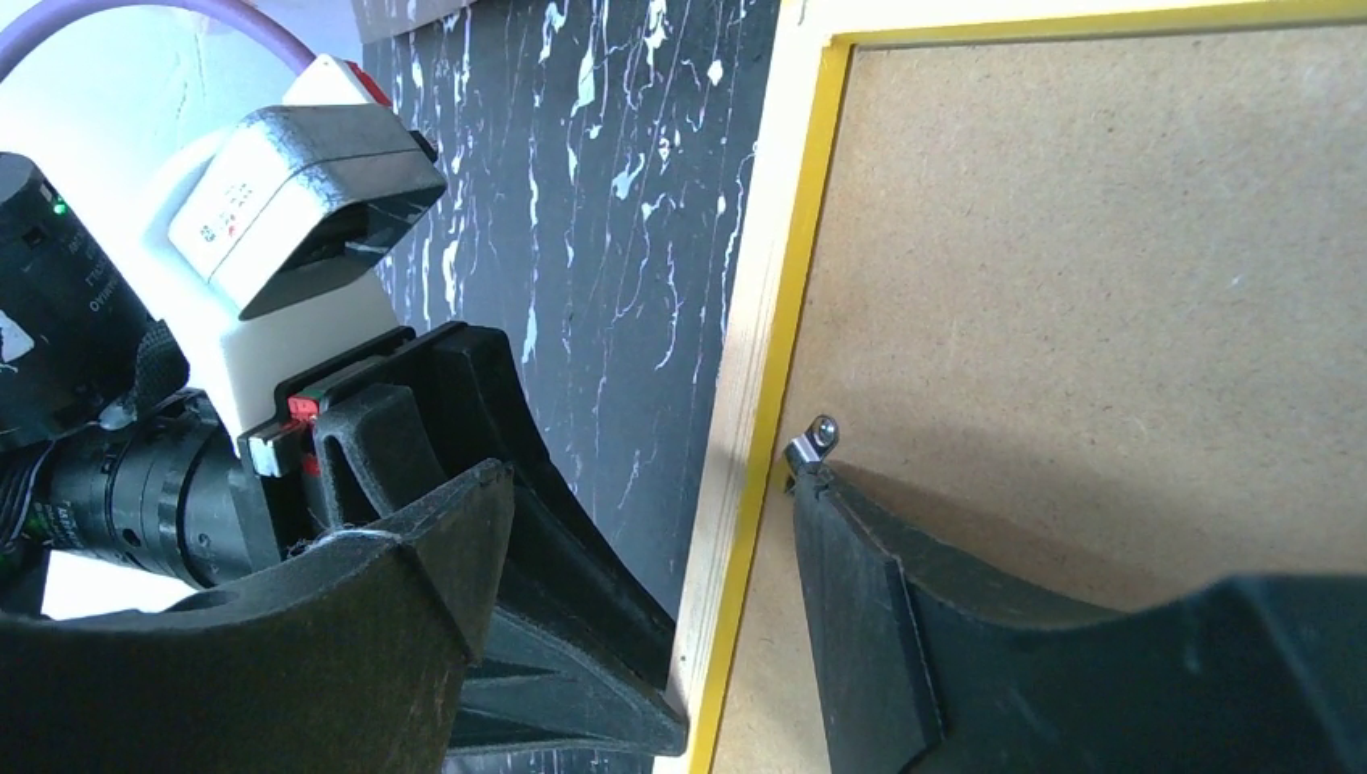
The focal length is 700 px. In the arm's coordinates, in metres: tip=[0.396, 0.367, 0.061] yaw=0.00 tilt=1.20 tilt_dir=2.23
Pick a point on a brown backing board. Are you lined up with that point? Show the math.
Brown backing board: pixel (1079, 358)
Spot straight below the gripper: (740, 467)
Error right in the picture ≈ 0.073 m
Error up in the picture ≈ 0.025 m
Picture right, in the arm's axes = (cos(yaw), sin(yaw)) = (cos(0.00), sin(0.00)) = (1.000, 0.000)
Picture up, in the arm's axes = (-sin(yaw), cos(yaw)) = (0.000, 1.000)
Move = error right * picture right + error up * picture up = 0.073 * (1.000, 0.000) + 0.025 * (0.000, 1.000) = (0.073, 0.025) m
Target = tip + move = (0.396, 0.367) + (0.073, 0.025) = (0.469, 0.392) m
Length of the move = sqrt(0.073^2 + 0.025^2) = 0.077 m
Lined up (within 0.02 m)? 0.077 >= 0.02, so no
